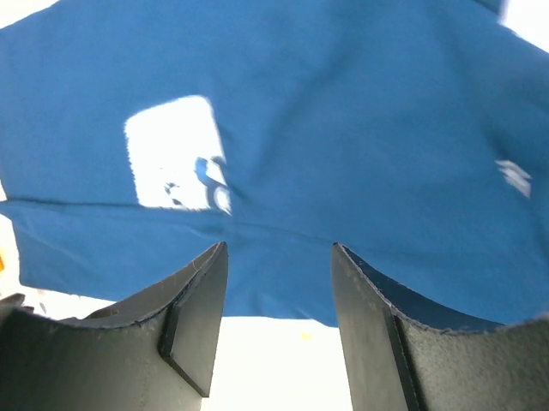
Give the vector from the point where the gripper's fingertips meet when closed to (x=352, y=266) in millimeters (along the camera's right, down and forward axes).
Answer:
(25, 0, -39)

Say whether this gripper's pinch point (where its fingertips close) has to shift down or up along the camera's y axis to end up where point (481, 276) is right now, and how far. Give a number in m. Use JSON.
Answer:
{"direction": "down", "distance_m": 0.024}

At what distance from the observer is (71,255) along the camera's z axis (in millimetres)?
419

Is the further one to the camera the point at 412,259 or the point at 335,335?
the point at 335,335

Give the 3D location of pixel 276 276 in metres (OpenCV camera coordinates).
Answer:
(-0.004, 0.055, 0.281)

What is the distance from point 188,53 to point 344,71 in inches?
5.15

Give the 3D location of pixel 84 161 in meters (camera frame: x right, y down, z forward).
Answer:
(-0.212, -0.053, 0.361)

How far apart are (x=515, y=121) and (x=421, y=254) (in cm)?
9.7

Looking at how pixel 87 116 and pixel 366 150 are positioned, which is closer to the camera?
pixel 366 150

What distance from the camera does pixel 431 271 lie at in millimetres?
225

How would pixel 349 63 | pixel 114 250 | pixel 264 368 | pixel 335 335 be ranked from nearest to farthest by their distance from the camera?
pixel 349 63, pixel 335 335, pixel 264 368, pixel 114 250

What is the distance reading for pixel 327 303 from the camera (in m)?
0.264

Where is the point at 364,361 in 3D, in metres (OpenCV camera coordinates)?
(0.022, 0.041, 0.090)

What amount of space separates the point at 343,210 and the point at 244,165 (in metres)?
0.087

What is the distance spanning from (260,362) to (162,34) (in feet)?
0.998

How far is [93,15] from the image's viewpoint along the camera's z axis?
0.993 feet

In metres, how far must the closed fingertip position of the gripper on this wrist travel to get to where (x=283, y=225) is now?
0.120

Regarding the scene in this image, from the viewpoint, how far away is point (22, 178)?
42.4 centimetres

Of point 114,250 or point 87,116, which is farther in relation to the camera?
point 114,250

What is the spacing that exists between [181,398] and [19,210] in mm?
493

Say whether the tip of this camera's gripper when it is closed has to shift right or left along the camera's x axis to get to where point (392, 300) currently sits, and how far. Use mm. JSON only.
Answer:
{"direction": "right", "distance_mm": 29}

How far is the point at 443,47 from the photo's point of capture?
189 mm

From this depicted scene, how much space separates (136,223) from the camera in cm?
34.8

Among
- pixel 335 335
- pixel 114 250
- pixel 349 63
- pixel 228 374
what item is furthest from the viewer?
pixel 114 250

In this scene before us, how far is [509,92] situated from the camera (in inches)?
6.73

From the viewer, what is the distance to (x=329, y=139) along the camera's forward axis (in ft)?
0.773

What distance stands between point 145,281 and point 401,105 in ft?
1.007
